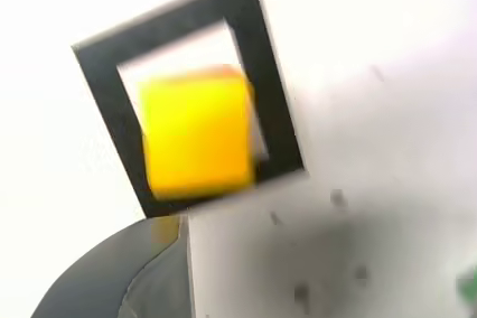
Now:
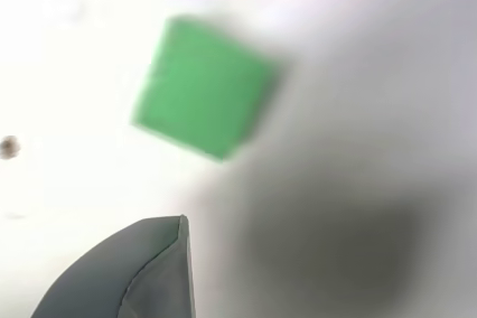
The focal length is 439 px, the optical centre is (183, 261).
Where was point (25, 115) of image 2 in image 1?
[389, 262]
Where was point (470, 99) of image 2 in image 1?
out of view
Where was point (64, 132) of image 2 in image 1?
[404, 280]
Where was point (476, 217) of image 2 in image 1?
out of view
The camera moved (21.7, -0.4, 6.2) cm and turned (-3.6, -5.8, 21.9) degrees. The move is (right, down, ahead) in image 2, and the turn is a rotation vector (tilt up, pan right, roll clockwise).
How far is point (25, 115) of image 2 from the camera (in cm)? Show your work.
Match in image 1: (389, 262)
Lens distortion: small
Without the rotation = (389, 262) rotated by (3.6, 5.8, -21.9) degrees = (426, 144)
Disparity in x = 426 - 25 = 401 px
Pixels from centre = 426 - 183 = 243 px
Depth = (focal length * move right - pixels from centre * move ahead) / disparity = (439 * 21.7 - 243 * 6.2) / 401 = (9526.3 - 1506.6) / 401 = 8019.7 / 401 = 20.0 cm
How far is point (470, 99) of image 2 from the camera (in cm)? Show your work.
Match in image 1: out of view, so can't triangulate
Depth by eye ≈ 20.9 cm
